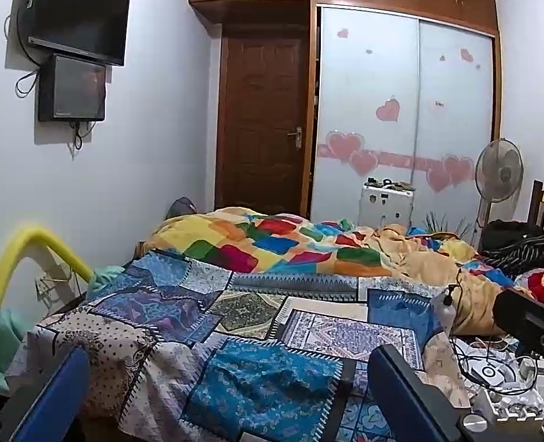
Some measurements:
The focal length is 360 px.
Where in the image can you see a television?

[78, 14]

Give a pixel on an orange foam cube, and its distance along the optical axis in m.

I can't tell, because I don't see any orange foam cube.

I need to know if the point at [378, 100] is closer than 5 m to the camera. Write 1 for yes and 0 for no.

1

